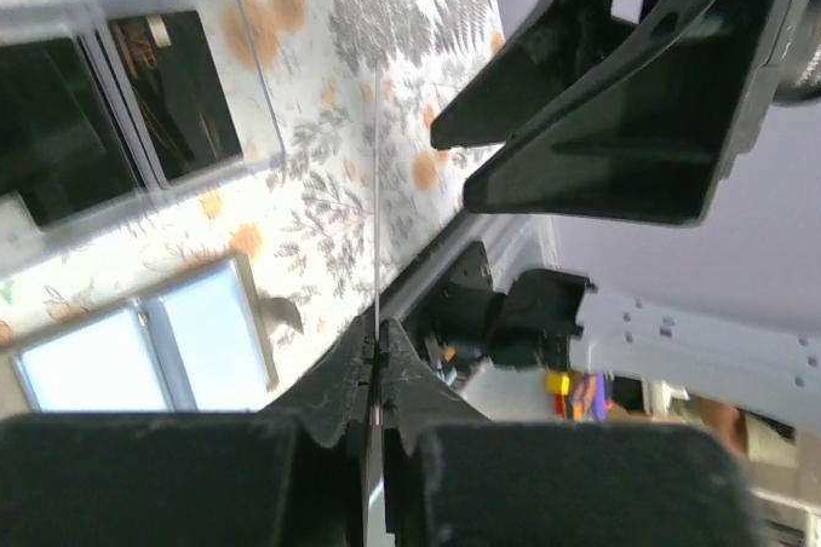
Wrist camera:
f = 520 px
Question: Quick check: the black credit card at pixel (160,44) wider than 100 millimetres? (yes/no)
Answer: No.

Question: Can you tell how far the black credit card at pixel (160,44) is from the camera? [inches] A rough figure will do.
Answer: 11 inches, roughly.

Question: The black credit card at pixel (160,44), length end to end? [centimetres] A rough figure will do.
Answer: Looks like 8 centimetres.

